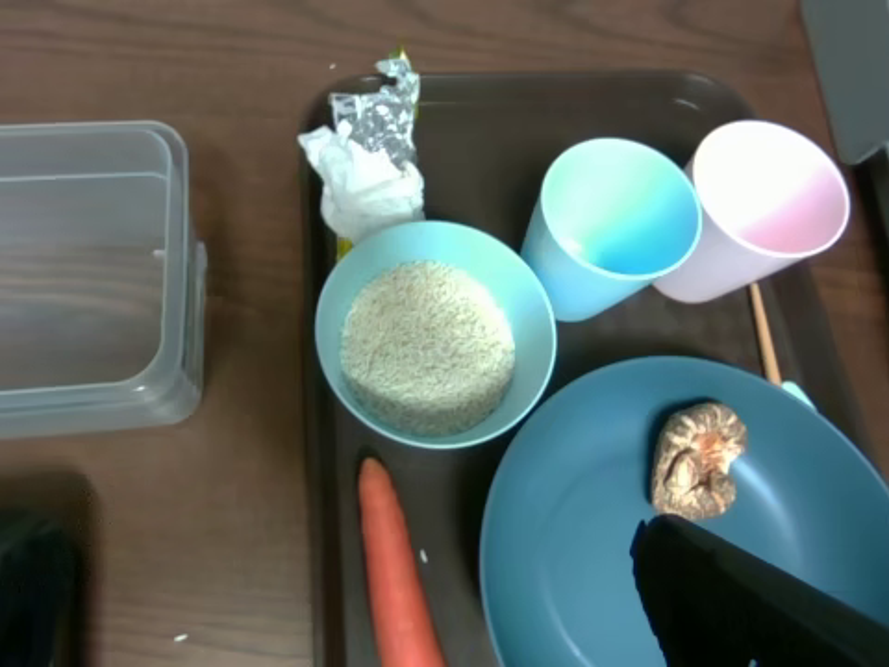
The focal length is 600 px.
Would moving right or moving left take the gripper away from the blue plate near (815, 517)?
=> Left.
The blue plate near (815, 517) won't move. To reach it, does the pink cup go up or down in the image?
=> Down.
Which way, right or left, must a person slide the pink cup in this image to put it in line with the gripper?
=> Left.
